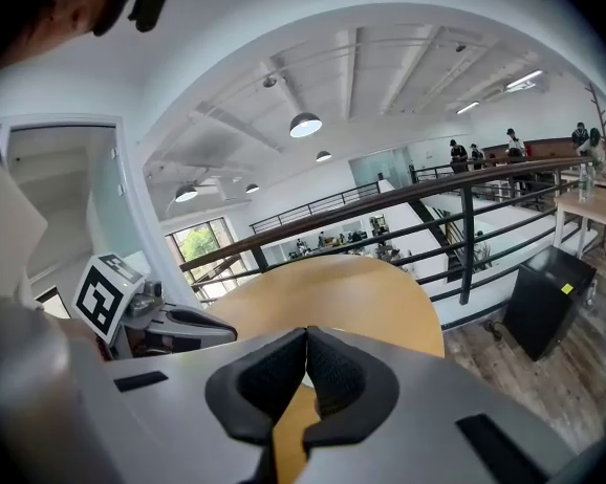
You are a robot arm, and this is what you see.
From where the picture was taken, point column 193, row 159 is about 4.00 meters away.
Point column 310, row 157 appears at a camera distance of 6.11 meters.
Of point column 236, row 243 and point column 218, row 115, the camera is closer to point column 236, row 243.
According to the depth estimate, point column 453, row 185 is 0.64 meters from the camera.
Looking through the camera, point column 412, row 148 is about 5.34 meters away.
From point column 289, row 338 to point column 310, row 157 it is 7.00 meters.
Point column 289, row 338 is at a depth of 0.09 meters.
